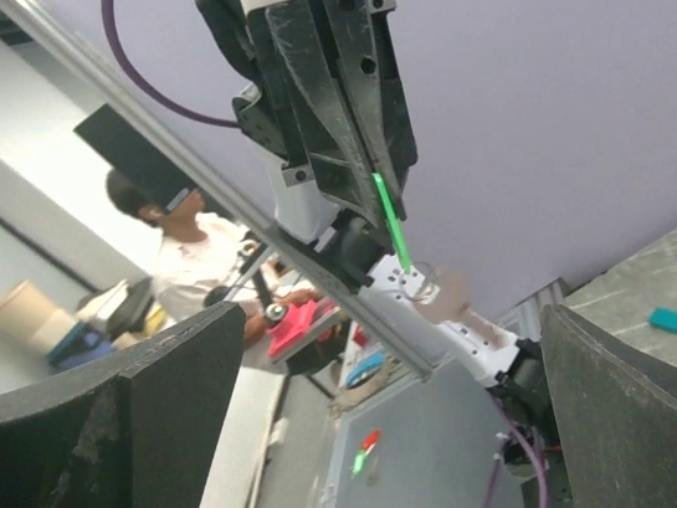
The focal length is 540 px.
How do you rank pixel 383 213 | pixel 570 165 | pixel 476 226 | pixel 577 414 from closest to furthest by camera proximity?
pixel 577 414 → pixel 383 213 → pixel 570 165 → pixel 476 226

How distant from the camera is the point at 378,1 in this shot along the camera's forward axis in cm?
28.2

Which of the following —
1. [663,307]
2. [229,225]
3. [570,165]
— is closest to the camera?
[663,307]

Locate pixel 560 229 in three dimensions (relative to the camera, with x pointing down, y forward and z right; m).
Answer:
(-0.041, 0.846, 0.366)

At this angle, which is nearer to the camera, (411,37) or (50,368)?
(411,37)

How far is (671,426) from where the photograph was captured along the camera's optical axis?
0.068m

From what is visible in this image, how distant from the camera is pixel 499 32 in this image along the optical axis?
2.337 feet

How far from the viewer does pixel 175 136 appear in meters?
0.846

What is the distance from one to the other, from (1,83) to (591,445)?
4024 mm

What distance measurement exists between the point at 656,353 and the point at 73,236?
3.276m

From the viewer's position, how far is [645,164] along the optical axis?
2.512 feet

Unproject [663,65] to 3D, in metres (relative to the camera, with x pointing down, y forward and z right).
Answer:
(-0.264, 0.691, 0.454)

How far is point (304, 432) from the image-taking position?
2.980m

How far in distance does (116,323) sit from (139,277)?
0.395 metres

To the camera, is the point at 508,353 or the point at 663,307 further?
the point at 663,307

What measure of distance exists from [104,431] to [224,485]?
3.055 metres

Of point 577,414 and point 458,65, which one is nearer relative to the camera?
point 577,414

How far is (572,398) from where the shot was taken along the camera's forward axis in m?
0.113

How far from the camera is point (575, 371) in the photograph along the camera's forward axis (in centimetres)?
11.0

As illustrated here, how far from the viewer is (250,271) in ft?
3.632

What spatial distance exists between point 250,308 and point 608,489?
1577mm

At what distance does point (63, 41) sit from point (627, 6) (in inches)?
30.39

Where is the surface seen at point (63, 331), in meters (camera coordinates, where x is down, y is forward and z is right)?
(0.380, 2.874, -1.345)
